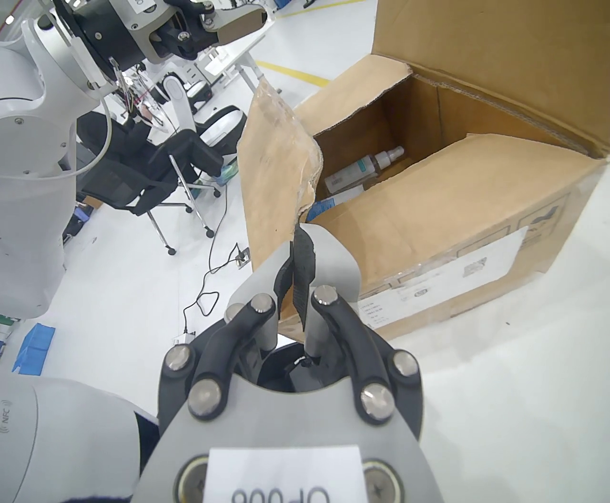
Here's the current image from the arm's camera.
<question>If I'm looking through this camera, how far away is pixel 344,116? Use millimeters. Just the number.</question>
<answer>246</answer>
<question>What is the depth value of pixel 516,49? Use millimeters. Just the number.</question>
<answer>153</answer>
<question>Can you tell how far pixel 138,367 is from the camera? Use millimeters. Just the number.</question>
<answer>1439</answer>
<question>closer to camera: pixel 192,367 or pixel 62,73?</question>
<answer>pixel 192,367</answer>
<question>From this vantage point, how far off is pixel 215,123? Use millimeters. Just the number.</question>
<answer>1985</answer>
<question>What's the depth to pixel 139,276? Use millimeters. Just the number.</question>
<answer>2007</answer>
